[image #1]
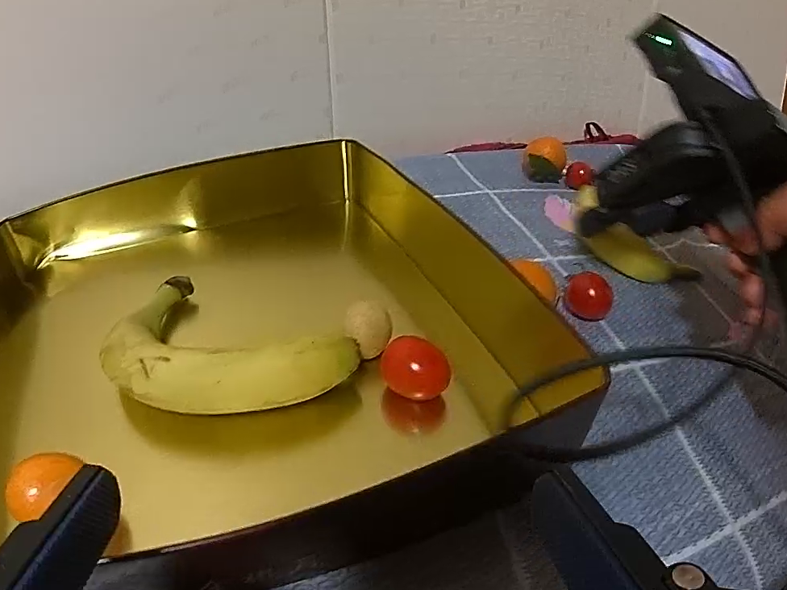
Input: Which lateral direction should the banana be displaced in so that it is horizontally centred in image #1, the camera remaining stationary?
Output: right
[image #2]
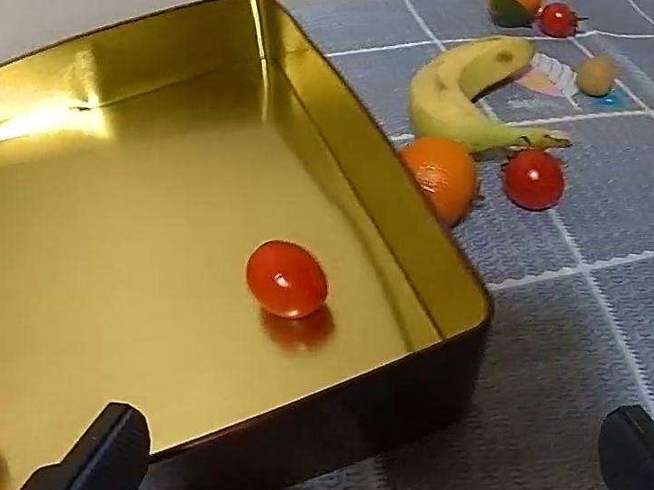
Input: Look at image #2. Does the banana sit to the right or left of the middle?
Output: right
